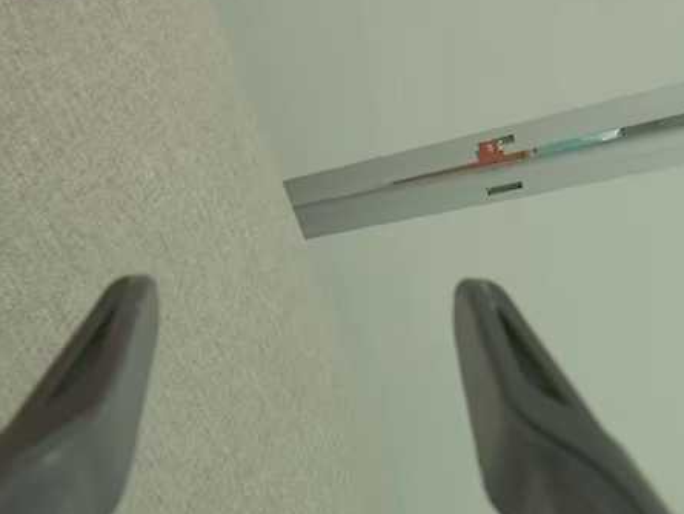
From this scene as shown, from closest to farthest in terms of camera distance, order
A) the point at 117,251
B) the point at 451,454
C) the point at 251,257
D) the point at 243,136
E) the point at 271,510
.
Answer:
1. the point at 117,251
2. the point at 271,510
3. the point at 251,257
4. the point at 243,136
5. the point at 451,454

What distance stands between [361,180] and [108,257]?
0.57 m

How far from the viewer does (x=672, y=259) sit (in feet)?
2.63

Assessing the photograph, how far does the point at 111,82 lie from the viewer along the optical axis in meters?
0.27

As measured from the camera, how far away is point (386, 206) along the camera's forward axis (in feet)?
2.67

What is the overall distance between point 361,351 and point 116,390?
826mm

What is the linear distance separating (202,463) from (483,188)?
56.3 centimetres

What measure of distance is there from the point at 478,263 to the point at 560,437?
29.73 inches

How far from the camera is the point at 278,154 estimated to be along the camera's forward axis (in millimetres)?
793

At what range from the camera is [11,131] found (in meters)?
0.21

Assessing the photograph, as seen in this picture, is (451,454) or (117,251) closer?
(117,251)

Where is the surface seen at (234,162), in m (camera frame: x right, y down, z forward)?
(-0.055, -0.048, 0.380)

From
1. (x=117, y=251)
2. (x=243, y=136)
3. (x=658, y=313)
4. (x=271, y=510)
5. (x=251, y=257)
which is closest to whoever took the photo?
(x=117, y=251)

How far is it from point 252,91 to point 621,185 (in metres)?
0.38

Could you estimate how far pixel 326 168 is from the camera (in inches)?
31.25

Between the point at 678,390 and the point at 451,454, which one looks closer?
the point at 678,390

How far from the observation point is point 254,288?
0.36 meters

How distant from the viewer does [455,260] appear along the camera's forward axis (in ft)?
2.72

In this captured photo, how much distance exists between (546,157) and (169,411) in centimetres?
58.3

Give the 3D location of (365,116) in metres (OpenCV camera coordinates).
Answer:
(0.022, -0.141, 0.760)

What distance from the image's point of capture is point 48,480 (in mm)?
71

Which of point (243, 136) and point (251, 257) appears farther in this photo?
point (243, 136)

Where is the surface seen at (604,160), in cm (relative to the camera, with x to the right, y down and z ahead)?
(25.6, -9.4, 75.9)
